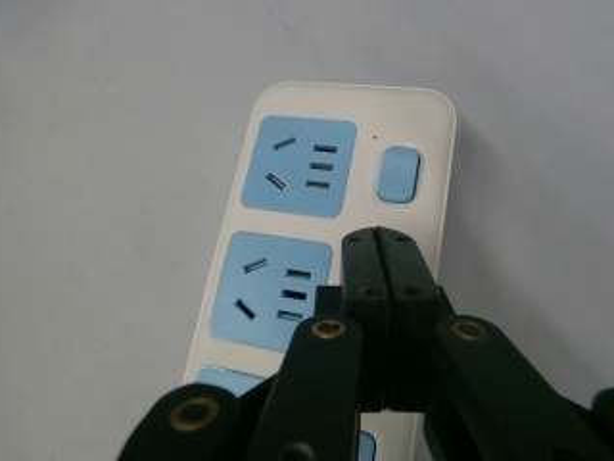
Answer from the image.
Distance (pixel <121, 396>, the blue switch at <400, 173>) (metres) = 0.133
pixel <459, 262> camera range (metres) = 0.144
range to the power strip at <309, 260> (metres) = 0.127
viewer distance to pixel <415, 440> (metres) = 0.106
lens-to-pixel <574, 202> distance (metres) = 0.139
3D distance between pixel <497, 191> and pixel <459, 262> (metres) = 0.030
the blue switch at <400, 173> distance from viewpoint (metres) = 0.126
